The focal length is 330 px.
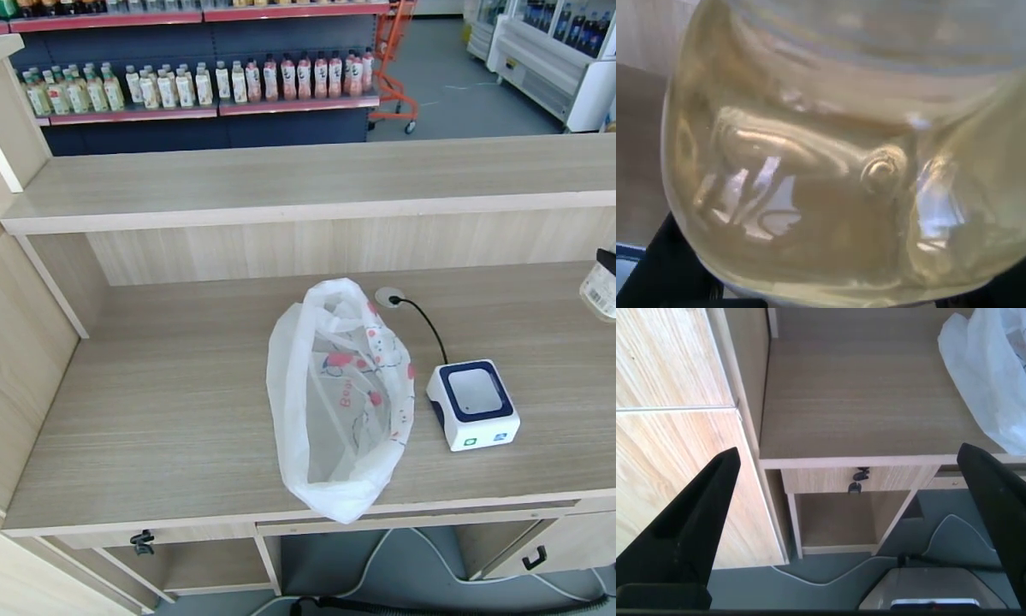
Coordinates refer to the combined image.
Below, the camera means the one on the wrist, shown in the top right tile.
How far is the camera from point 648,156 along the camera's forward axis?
436 mm

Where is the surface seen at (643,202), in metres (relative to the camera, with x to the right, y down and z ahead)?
(-0.226, 0.061, 0.391)

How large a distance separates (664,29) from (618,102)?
5.33 inches

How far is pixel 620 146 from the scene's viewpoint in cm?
43.3

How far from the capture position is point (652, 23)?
18.38 inches

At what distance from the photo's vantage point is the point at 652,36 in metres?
0.483

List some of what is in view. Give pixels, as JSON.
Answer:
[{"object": "bottle", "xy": [869, 181]}]

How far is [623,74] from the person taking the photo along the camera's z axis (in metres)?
0.528

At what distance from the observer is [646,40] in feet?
1.608

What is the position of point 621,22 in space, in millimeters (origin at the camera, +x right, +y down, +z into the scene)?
(-308, -203, 473)

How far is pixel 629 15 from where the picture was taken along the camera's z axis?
0.462m

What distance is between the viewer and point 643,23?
469 millimetres
